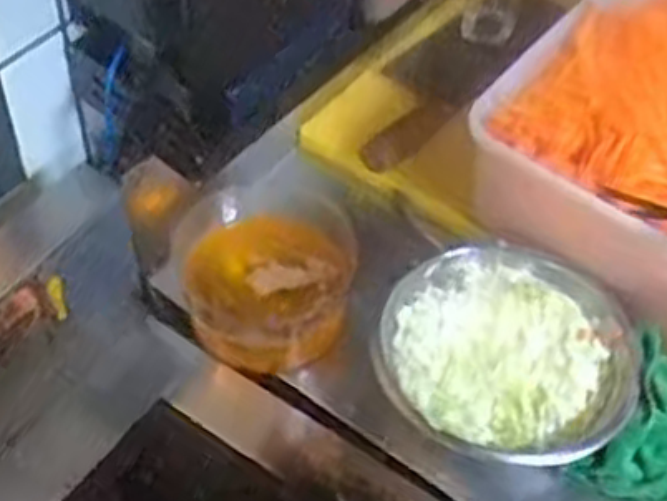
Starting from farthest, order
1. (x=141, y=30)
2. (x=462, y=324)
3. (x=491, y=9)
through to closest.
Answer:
(x=491, y=9) > (x=462, y=324) > (x=141, y=30)

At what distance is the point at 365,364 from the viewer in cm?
77.6

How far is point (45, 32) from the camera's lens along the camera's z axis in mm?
737

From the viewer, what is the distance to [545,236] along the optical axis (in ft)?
2.69

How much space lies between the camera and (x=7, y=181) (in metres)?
0.75

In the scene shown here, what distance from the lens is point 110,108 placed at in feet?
2.49

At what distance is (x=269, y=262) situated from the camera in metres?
0.82

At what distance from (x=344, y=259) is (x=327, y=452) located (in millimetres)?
153

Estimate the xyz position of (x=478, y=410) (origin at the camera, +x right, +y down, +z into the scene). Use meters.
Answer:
(0.100, 0.112, 0.762)

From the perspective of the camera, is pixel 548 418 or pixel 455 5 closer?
pixel 548 418

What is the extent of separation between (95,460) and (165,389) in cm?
11.5

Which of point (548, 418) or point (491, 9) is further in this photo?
point (491, 9)

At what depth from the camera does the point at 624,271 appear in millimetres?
799

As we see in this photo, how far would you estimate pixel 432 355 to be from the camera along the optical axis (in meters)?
0.78

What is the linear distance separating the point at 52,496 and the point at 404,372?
266 millimetres

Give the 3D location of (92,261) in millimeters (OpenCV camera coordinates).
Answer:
(-186, 9, 806)

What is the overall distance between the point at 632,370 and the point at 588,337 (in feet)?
0.13

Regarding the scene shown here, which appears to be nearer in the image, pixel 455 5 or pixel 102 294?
pixel 102 294

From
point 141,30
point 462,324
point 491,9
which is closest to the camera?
point 141,30

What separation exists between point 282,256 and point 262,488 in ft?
0.58

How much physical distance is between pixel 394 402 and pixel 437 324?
73 millimetres

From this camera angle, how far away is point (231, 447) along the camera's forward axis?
767mm

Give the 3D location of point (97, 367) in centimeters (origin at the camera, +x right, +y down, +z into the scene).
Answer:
(-19.3, 9.6, 85.3)
